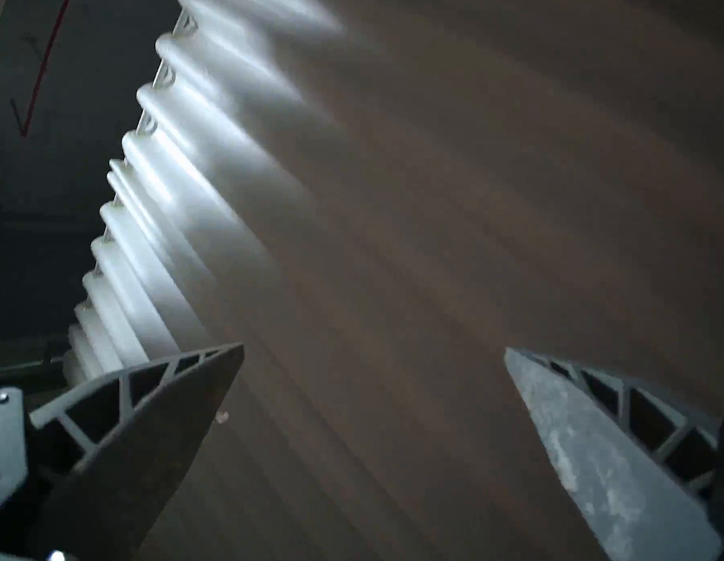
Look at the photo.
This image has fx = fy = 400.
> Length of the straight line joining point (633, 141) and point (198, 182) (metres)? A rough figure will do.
about 1.4m
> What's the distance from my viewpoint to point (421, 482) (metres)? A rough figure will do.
about 0.9m
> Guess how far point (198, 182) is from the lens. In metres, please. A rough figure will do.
about 1.4m
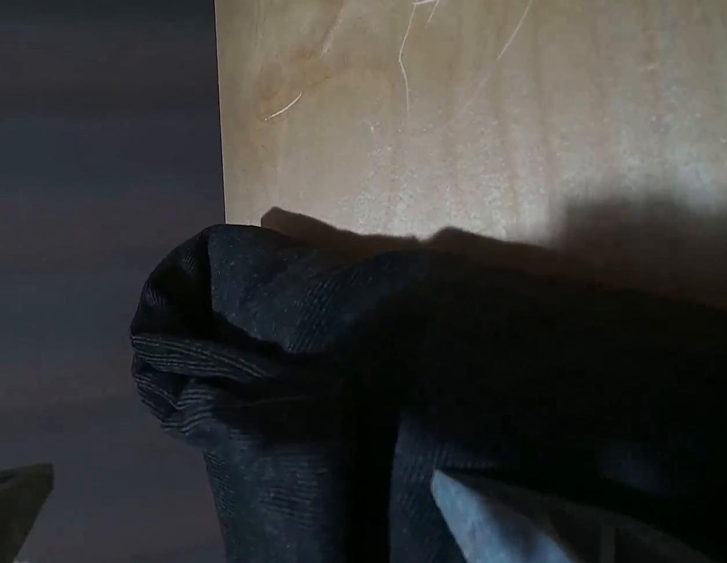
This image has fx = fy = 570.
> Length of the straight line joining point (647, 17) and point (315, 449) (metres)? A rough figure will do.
about 0.1m
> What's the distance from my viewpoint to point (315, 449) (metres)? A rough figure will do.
about 0.1m
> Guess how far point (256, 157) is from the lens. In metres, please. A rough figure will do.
about 0.3m
